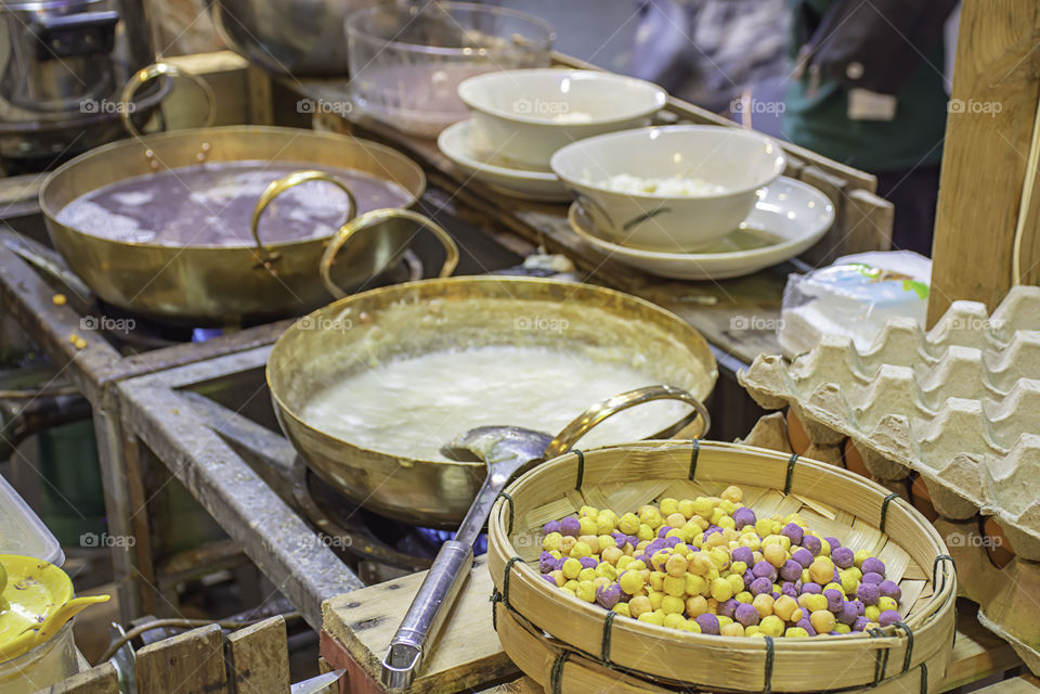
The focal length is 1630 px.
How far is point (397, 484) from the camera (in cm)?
138.3
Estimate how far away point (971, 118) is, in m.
1.389
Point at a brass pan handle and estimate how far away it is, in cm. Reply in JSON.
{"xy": [621, 406], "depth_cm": 130.8}
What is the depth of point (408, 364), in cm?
161.7
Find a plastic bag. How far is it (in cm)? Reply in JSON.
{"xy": [854, 298], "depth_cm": 154.4}
